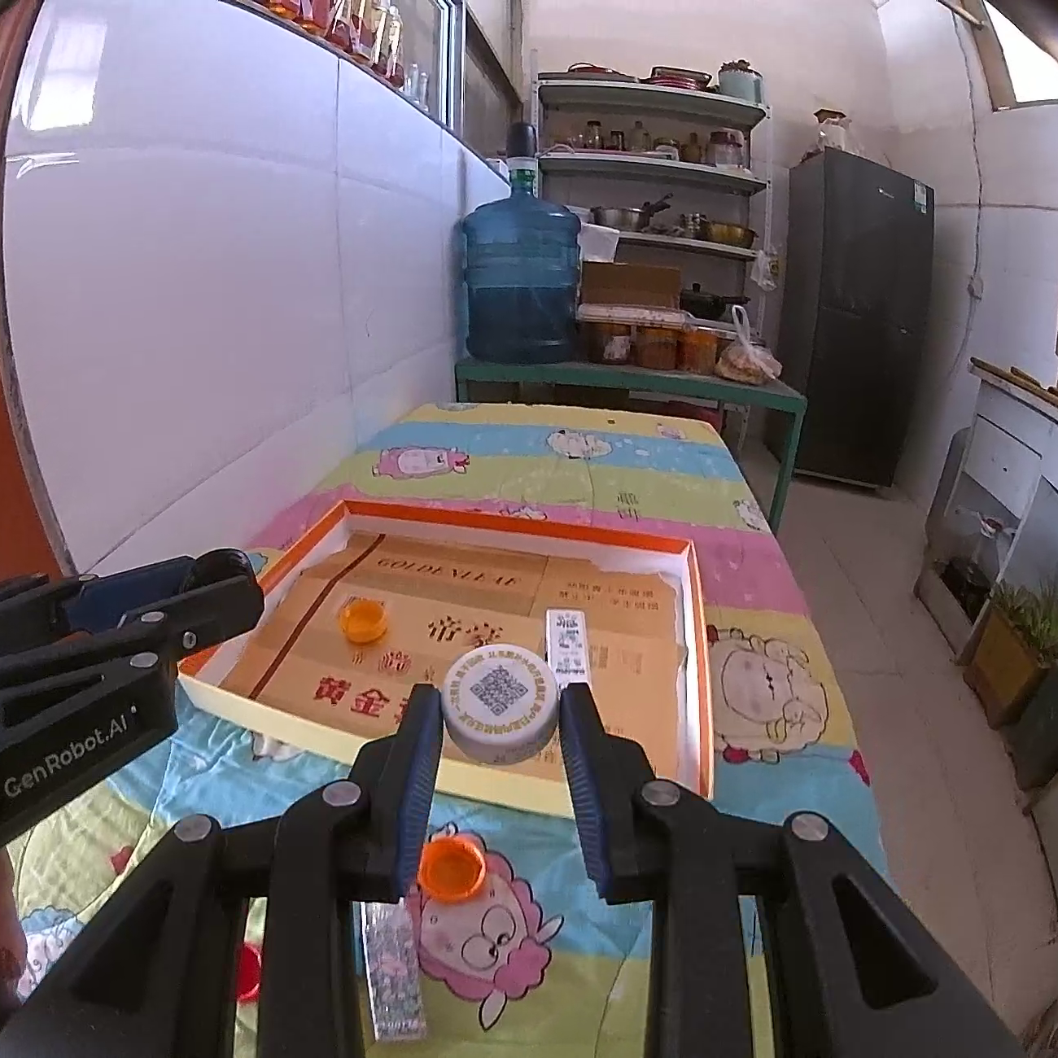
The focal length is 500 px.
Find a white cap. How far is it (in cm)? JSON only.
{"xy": [501, 705], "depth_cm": 11.9}
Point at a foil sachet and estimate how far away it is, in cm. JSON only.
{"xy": [391, 969], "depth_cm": 14.2}
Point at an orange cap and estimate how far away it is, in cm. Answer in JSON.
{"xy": [363, 619], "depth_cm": 32.0}
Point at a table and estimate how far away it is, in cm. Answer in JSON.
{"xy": [770, 782], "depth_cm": 22.8}
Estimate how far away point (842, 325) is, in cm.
148.5
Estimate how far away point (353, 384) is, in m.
0.624
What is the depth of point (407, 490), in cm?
52.5
